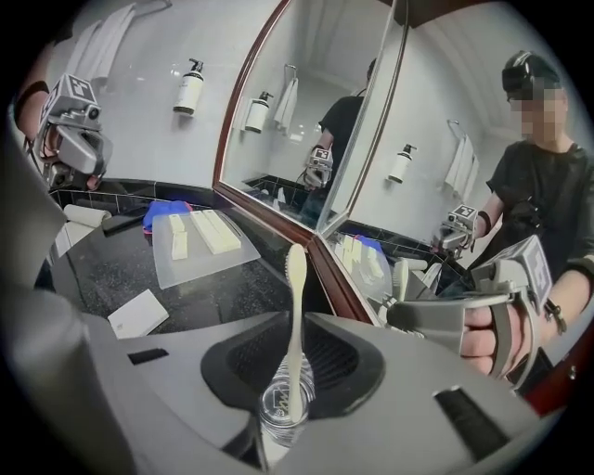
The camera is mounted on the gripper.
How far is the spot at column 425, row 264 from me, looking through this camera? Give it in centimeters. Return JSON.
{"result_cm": 92.6}

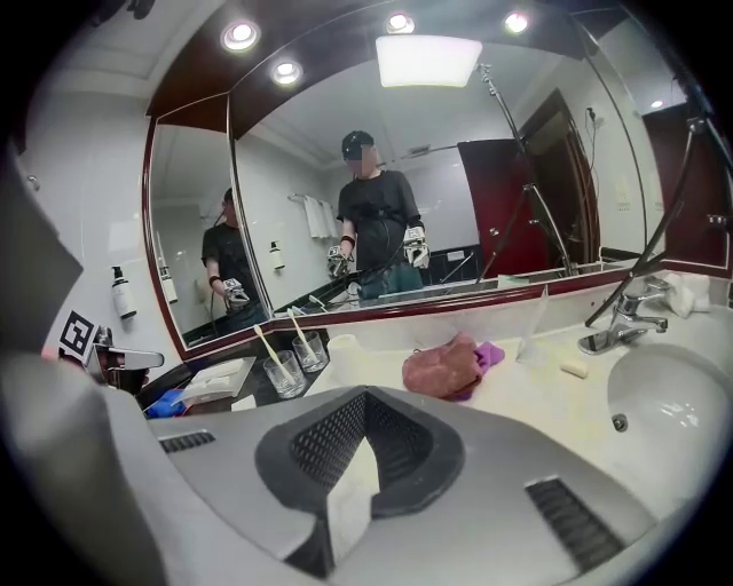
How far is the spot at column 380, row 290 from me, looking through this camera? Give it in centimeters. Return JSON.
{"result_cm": 108.1}

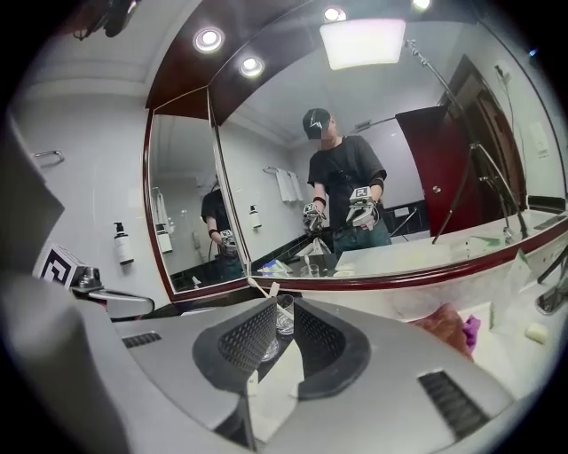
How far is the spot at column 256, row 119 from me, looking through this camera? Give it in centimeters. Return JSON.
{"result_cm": 111.4}

